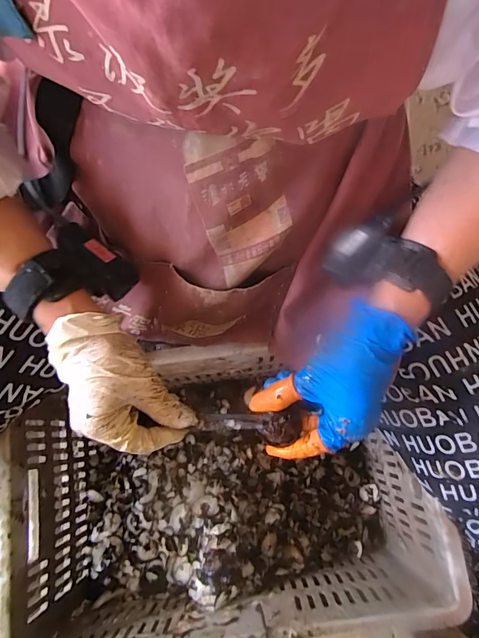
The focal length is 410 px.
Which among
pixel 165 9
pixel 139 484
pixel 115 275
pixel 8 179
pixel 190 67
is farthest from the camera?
pixel 139 484

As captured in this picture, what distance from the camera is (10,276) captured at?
0.298 metres

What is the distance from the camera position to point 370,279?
336 millimetres

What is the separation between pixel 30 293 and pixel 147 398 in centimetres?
11.1

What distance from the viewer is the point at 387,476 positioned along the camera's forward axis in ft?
1.816

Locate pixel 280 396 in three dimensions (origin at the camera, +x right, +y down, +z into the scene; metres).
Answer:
(0.033, 0.061, 0.317)

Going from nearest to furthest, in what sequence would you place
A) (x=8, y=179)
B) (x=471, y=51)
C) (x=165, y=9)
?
(x=165, y=9) < (x=471, y=51) < (x=8, y=179)

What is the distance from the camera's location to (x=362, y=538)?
1.888 feet

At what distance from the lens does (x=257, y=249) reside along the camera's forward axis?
1.103ft

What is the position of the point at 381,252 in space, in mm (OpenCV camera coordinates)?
(117, -54, 331)

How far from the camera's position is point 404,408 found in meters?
0.378

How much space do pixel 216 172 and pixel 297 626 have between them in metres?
0.424

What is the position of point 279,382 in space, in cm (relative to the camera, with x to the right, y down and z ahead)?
(3.2, 5.1, 32.3)

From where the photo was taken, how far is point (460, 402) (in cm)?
35.3

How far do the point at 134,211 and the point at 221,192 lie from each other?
7.8cm

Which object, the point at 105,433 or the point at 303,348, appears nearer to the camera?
the point at 105,433

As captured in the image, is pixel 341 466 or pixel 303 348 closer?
pixel 303 348

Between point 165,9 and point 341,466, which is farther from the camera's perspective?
point 341,466

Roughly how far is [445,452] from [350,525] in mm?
299

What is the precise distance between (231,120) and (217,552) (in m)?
0.462

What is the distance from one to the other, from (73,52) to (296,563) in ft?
1.876

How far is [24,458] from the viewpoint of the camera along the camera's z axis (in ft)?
1.536

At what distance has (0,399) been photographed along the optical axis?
39.5 centimetres
